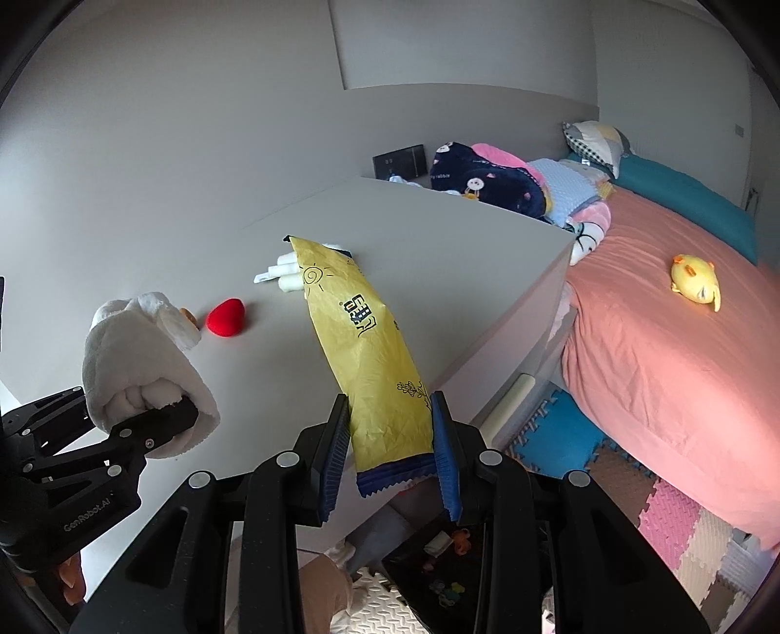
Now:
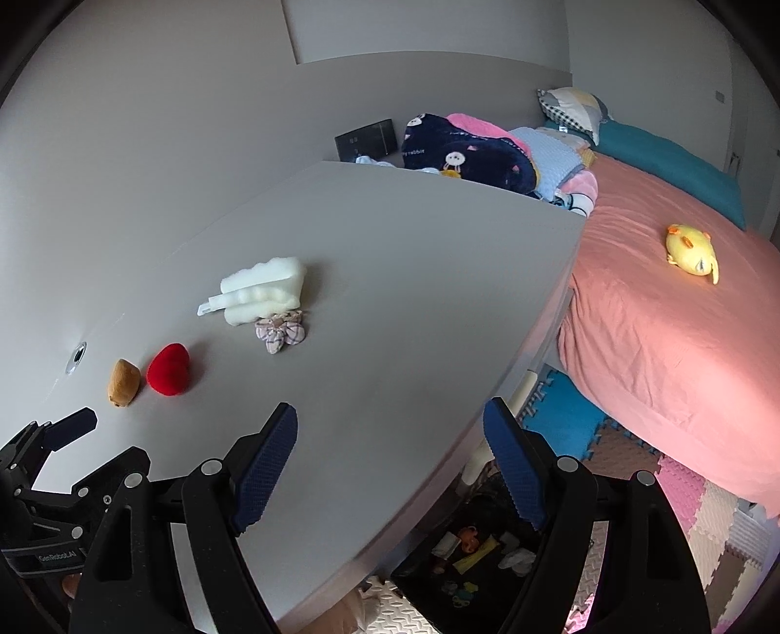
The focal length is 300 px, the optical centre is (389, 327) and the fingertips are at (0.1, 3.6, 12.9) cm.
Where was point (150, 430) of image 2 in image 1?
[206, 362]
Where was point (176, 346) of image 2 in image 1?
[235, 301]
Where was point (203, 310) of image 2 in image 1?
[259, 278]
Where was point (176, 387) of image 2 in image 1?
[233, 331]
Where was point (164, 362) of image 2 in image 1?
[224, 311]
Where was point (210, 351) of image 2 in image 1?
[264, 308]
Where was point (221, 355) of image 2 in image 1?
[273, 311]
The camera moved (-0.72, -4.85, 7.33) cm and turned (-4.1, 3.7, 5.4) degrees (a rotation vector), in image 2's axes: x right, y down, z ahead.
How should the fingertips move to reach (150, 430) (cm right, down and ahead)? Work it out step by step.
Same point in image 1: (206, 362)
Lens distortion: too large to triangulate
Estimated depth ≈ 17.8 cm
Right of the camera ≈ -19.8 cm
Down from the camera ≈ 8.5 cm
Offset = (right, down, depth) − fingertips = (-19.8, 8.5, 17.8) − (0.1, 3.6, 12.9) = (-19.9, 4.9, 4.9) cm
Is that point where the fingertips would close? no
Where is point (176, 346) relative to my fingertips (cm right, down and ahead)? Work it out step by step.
Same point in image 1: (235, 301)
Lens distortion: too large to triangulate
Estimated depth ≈ 20.7 cm
Right of the camera ≈ -18.1 cm
Down from the camera ≈ 1.6 cm
Offset = (right, down, depth) − fingertips = (-18.1, 1.6, 20.7) − (0.1, 3.6, 12.9) = (-18.2, -2.0, 7.8) cm
Is that point where the fingertips would close? no
